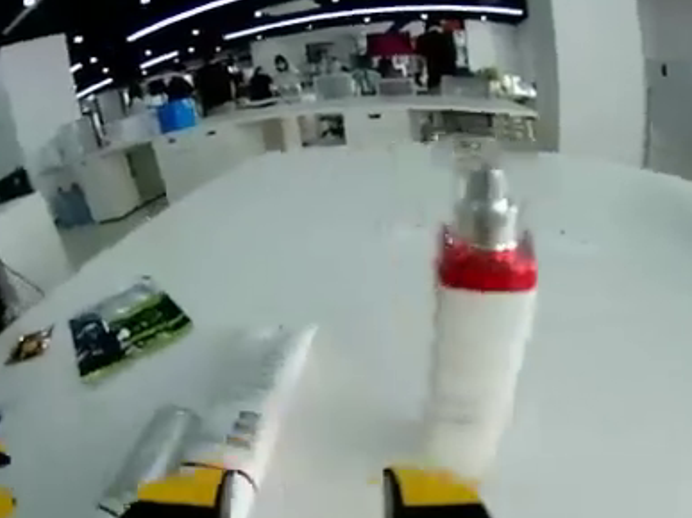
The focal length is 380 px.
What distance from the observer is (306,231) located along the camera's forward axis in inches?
18.95

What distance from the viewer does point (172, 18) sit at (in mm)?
4206

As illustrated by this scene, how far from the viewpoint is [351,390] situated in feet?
0.78

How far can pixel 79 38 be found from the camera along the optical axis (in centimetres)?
369.0

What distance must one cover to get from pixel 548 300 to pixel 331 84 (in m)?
4.47

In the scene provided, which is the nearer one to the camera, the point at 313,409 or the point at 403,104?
the point at 313,409

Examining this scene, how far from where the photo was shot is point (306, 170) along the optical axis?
0.79 meters

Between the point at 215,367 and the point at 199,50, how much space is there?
240.14 inches

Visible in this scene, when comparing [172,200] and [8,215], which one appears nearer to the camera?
[8,215]

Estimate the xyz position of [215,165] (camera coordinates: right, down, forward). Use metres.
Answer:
(-0.957, -0.727, 2.642)

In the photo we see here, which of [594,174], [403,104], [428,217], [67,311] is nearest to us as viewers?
[67,311]

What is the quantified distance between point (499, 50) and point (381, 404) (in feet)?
18.76

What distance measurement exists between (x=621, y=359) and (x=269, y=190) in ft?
2.00

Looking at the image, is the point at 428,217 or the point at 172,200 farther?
the point at 172,200

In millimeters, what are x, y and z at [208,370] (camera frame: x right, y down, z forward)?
(-104, 84, 263)

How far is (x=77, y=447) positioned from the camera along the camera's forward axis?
19.1 centimetres

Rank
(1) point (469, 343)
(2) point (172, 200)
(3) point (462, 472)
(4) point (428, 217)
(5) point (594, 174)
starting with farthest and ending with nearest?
(2) point (172, 200) > (5) point (594, 174) > (4) point (428, 217) > (3) point (462, 472) > (1) point (469, 343)

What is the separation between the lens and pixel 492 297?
4.78 inches

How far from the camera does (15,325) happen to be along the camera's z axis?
347 mm

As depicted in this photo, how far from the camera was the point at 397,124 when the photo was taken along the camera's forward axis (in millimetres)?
2174

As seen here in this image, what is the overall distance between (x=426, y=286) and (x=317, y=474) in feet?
0.68

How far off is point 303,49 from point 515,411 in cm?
578.8

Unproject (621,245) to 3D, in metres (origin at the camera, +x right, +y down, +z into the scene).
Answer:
(0.362, -0.030, 0.394)
